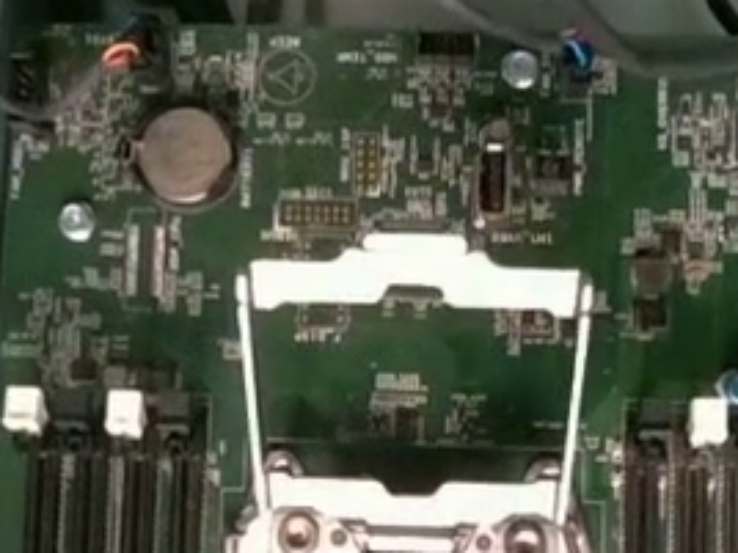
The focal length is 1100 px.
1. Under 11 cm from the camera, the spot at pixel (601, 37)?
No
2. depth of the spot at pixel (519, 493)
21.8 cm
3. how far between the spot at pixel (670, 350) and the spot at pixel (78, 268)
12.7 cm
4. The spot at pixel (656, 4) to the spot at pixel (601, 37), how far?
5.0 cm
